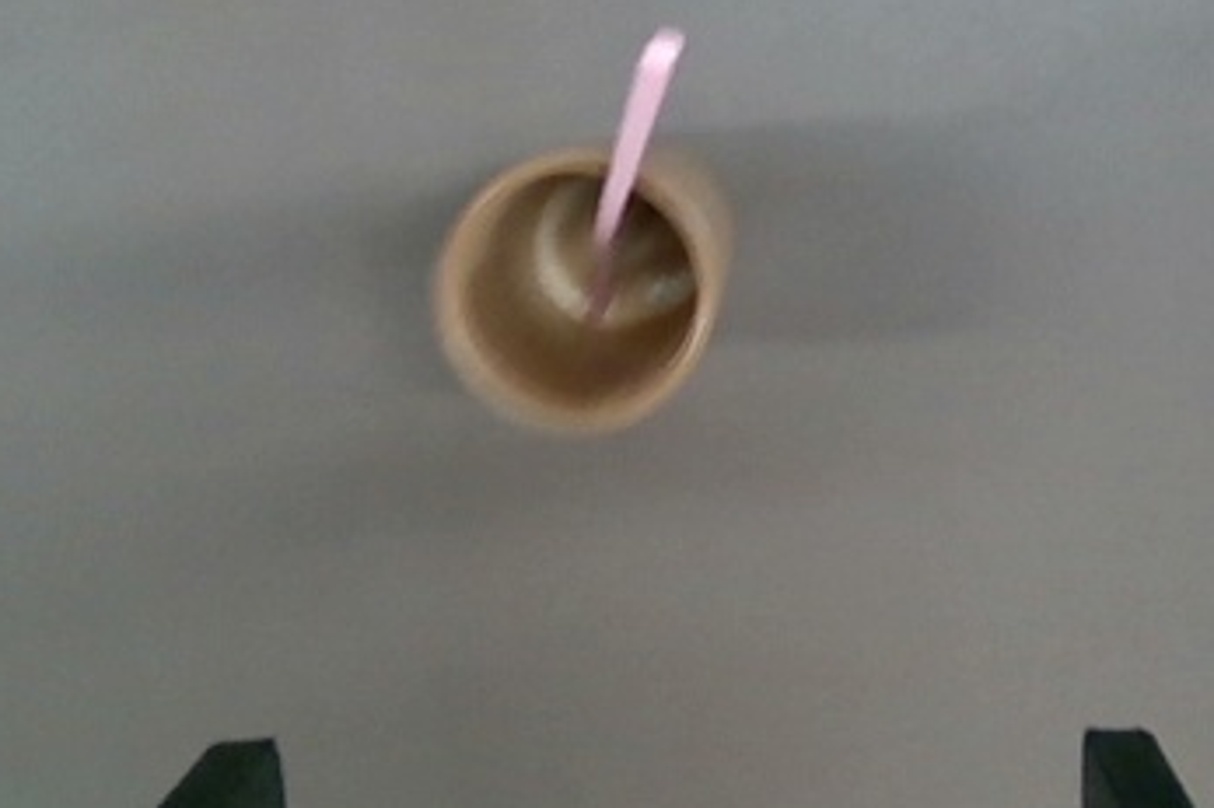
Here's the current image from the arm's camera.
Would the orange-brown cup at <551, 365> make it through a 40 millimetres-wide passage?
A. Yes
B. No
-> B
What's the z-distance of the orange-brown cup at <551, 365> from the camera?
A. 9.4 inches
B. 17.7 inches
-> B
